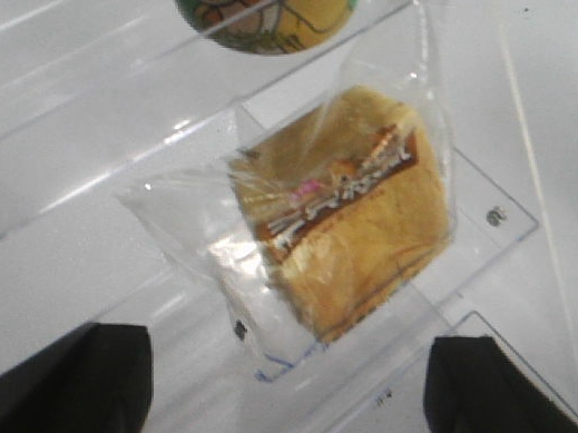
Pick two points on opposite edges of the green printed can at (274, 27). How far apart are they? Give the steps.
Real span: about 5.0 cm
Edges: (190, 27), (342, 27)
Apparent span = 342 - 190 = 152 px
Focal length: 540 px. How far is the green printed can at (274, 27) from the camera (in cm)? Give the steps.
Depth = focal length * real span / apparent span = 540 * 5.0 / 152 = 17.8 cm
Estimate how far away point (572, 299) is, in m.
0.355
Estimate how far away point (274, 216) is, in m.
0.176
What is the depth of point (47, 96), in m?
0.428
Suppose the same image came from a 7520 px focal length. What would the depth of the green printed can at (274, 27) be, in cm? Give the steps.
Depth = focal length * real span / apparent span = 7520 * 5.0 / 152 = 247.4 cm
